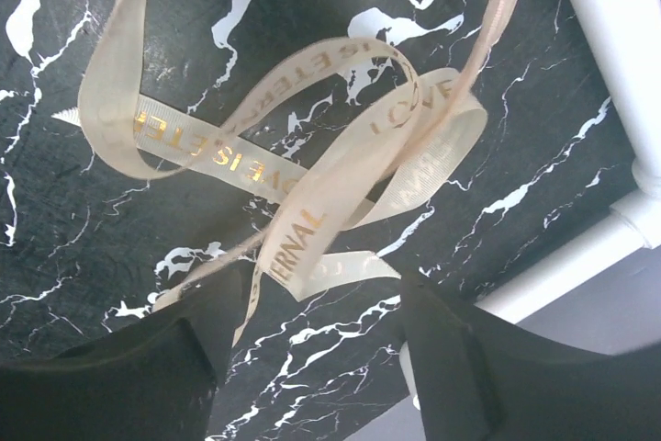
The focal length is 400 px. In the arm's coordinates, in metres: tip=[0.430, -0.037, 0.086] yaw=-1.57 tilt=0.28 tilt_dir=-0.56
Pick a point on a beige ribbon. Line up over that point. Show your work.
Beige ribbon: pixel (408, 140)
Spot straight below the gripper: (308, 223)
Offset right in the picture ~ 0.048 m
Offset up in the picture ~ 0.029 m
Picture right, in the arm's axes = (cos(yaw), sin(yaw)) = (cos(-1.57), sin(-1.57)) = (0.001, -1.000)
Picture up, in the arm's axes = (-sin(yaw), cos(yaw)) = (1.000, 0.001)
Move = offset right * picture right + offset up * picture up = 0.048 * (0.001, -1.000) + 0.029 * (1.000, 0.001) = (0.029, -0.048) m
New position = tip + move = (0.430, -0.037) + (0.029, -0.048) = (0.459, -0.085) m
Distance to move = sqrt(0.029**2 + (-0.048)**2) = 0.056 m
Lined up before moving (within 0.02 m)? 0.056 >= 0.02, so no
